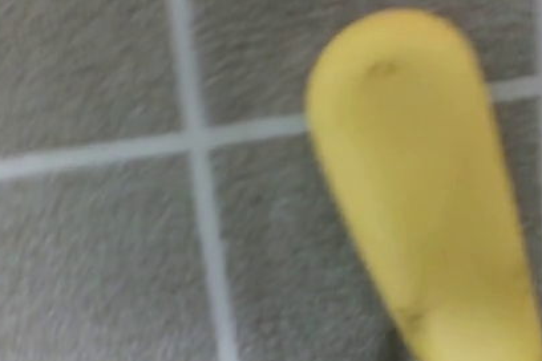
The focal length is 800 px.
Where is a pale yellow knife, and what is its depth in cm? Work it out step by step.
Pixel: (435, 226)
Edge pixels: (381, 297), (528, 259)
Apparent size = sqrt((528 - 381)^2 + (297 - 259)^2) = 152 px
True size ≈ 2.1 cm
Distance = focal length * true size / apparent size = 800 * 2.1 / 152 = 11.1 cm
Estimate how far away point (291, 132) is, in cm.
12.1
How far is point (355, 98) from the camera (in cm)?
10.7
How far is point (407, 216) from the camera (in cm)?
11.0
